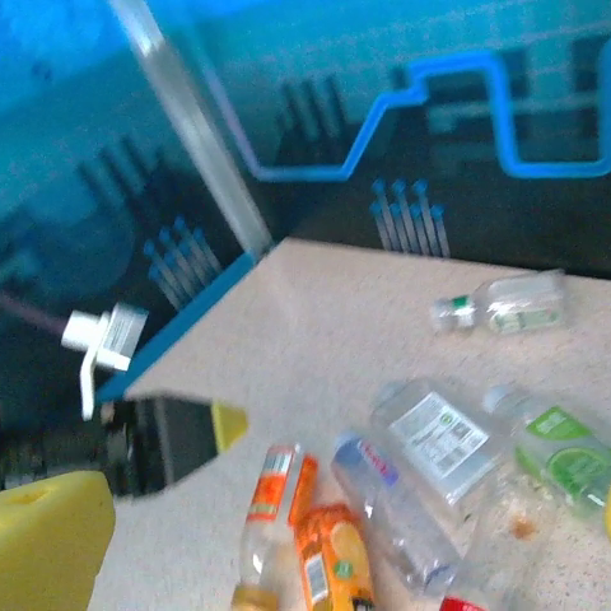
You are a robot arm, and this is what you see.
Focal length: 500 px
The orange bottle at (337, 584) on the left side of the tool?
yes
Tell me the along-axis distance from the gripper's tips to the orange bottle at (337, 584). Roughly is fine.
roughly 19 centimetres
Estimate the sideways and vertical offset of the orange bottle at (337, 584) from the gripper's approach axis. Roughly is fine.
left 1 centimetre, down 30 centimetres
